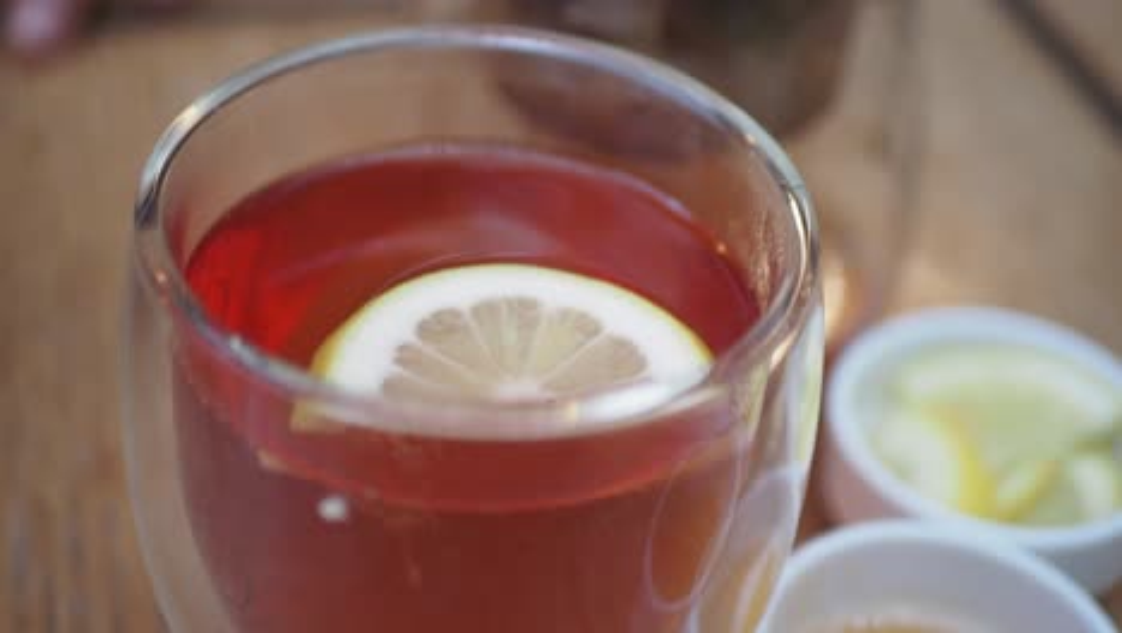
Q1. Which is further into the scene, point x=478, y=531 or point x=375, y=269?
A1. Point x=375, y=269 is deeper.

Q2. Tell me how far into the scene the sliced lemon in bowl at x=507, y=336 sits, measured from the camera. In meters, please.
A2. That's 0.299 m.

Q3. Let me know the depth of point x=528, y=370. In meters, please.
A3. It's about 0.293 m away.

Q4. how far between the sliced lemon in bowl at x=507, y=336 and point x=528, y=370
In meters, please.
A4. ~0.008 m

Q5. Tell me the distance from the camera to point x=545, y=456. In meters, please.
A5. Looks like 0.271 m.

